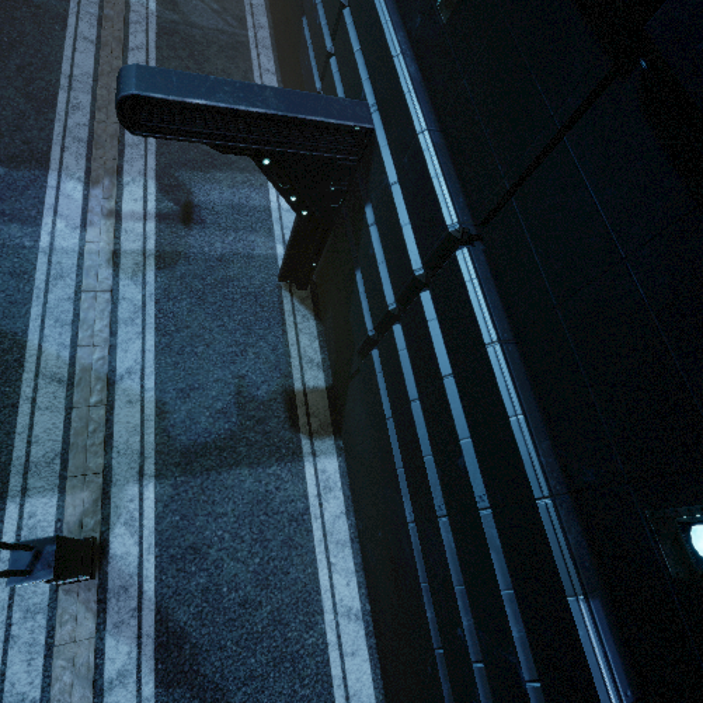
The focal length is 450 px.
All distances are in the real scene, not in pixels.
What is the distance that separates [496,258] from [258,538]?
6.79 meters

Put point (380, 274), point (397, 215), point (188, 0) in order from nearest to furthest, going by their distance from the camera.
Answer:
point (397, 215) < point (380, 274) < point (188, 0)

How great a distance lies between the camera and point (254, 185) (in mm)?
11901

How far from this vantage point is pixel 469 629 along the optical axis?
524cm

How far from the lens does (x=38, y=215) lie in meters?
9.80

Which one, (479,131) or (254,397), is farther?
(254,397)

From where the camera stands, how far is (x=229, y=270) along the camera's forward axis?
1067cm

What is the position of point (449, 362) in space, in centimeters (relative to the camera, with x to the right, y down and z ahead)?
(119, 12, 539)

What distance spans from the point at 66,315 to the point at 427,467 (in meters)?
7.83

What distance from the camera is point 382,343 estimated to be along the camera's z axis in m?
7.00

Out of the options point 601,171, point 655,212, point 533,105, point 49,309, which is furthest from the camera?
point 49,309

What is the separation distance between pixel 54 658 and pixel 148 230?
8.15 metres

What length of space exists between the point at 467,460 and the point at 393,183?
13.1 ft

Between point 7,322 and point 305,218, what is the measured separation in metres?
6.08

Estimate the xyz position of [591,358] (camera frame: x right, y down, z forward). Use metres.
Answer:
(1.95, 0.05, 3.61)

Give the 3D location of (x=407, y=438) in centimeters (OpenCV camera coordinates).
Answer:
(79, 120, 635)

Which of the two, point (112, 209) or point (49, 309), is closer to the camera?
point (49, 309)

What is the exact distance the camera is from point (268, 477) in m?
9.10

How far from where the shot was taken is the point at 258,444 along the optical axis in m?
9.30

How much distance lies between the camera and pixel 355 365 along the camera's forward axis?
8.78 meters

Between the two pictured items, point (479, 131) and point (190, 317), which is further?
point (190, 317)

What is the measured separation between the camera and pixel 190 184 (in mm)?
11295

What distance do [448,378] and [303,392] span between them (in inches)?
205
